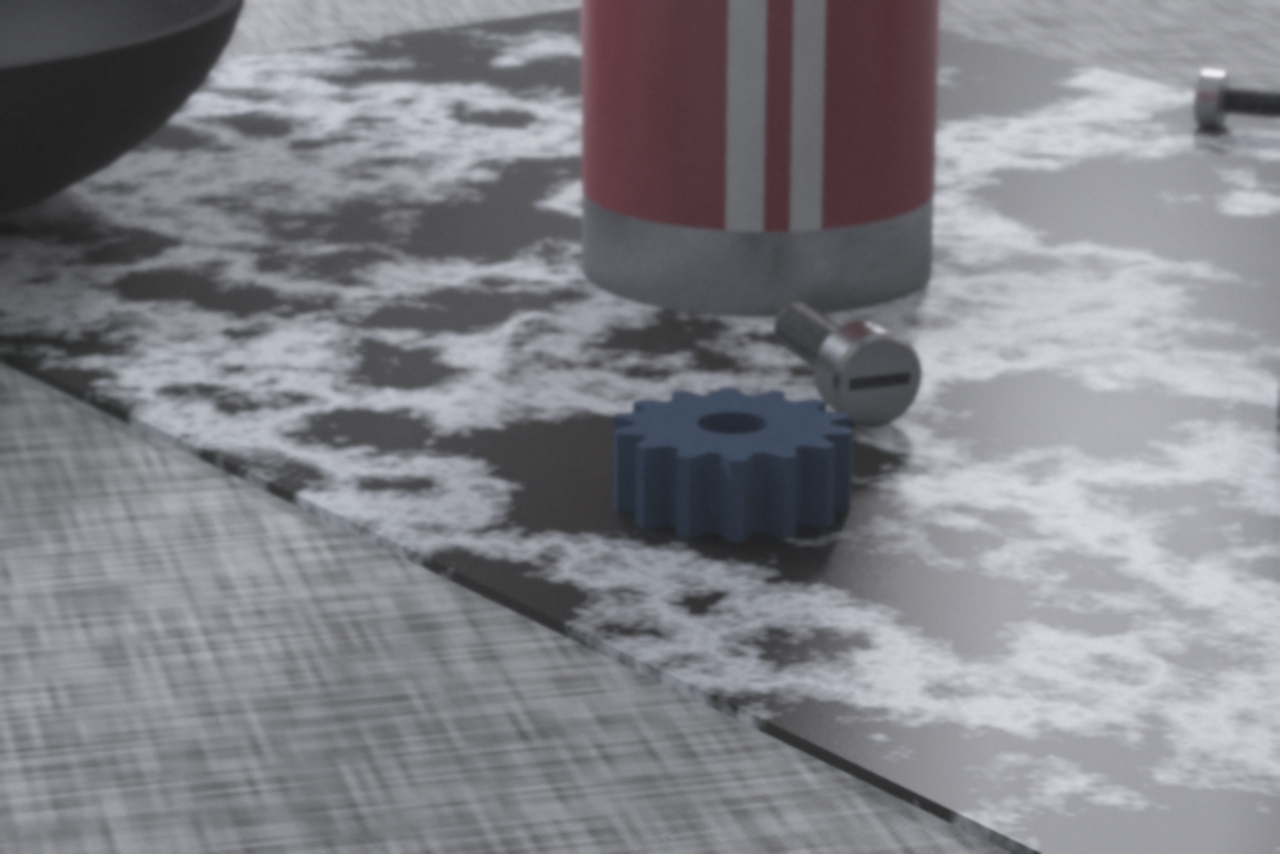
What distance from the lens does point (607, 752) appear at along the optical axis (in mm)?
467

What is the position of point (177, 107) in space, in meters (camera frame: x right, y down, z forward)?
(-0.085, -0.059, 0.694)

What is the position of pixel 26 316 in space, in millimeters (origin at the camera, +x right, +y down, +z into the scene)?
(-104, -19, 643)

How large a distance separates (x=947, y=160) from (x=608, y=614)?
0.867 ft

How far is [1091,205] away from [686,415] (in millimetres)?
188

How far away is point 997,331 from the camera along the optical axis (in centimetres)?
63.7

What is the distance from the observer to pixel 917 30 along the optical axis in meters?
0.644

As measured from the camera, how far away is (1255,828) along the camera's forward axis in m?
0.441

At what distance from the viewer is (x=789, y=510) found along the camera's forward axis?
536mm

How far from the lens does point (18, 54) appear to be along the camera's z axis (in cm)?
76.6

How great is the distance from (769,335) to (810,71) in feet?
0.146

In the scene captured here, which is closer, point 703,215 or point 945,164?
point 703,215

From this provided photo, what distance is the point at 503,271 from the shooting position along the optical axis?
2.203ft

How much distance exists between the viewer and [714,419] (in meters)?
0.553

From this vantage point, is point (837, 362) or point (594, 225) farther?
point (594, 225)

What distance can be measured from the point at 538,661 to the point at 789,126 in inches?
6.49
